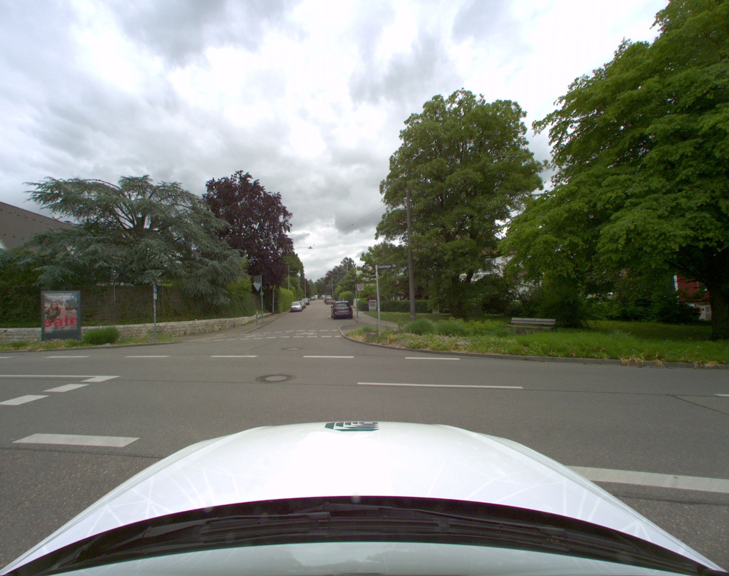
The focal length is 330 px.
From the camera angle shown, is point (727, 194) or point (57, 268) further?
point (57, 268)

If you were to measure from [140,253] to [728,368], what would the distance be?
23933 millimetres

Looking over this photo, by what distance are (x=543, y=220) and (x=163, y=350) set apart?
51.5 ft

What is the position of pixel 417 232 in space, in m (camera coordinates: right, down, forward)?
(3.54, -3.79, 22.84)

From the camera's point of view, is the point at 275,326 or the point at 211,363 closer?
the point at 211,363

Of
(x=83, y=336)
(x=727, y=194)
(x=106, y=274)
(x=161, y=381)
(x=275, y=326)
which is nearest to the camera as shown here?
(x=161, y=381)

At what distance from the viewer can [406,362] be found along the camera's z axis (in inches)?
343

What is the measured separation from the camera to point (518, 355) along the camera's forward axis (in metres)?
9.33

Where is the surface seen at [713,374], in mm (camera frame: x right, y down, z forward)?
(7595, 1884, 7524)

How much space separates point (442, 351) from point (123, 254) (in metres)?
17.9

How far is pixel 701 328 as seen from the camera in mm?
21068

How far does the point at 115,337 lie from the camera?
47.0 feet

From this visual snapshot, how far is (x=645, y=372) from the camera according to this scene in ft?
24.9

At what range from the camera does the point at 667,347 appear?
9.47 m

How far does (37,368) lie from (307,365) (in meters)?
7.36

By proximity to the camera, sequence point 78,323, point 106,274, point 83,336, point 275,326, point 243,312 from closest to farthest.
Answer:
point 83,336 → point 78,323 → point 106,274 → point 275,326 → point 243,312

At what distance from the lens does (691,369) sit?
8.12 m

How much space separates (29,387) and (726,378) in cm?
1416

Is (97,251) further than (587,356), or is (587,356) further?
(97,251)

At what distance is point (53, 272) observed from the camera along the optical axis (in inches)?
620

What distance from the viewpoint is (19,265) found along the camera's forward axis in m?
15.5

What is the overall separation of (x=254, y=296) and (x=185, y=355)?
27678 mm

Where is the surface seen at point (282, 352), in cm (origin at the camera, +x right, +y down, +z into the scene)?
(-274, 211, 1055)
